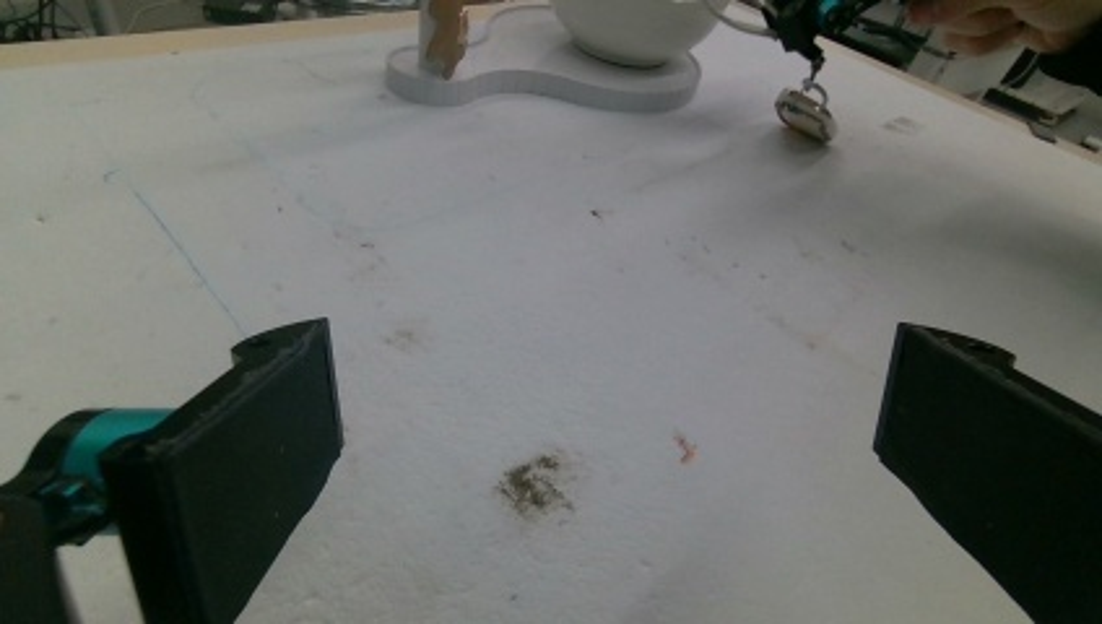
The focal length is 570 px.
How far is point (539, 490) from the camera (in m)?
0.176
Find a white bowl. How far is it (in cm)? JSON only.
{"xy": [632, 32], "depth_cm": 37.9}
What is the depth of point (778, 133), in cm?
41.6
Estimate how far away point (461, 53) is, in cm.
33.4
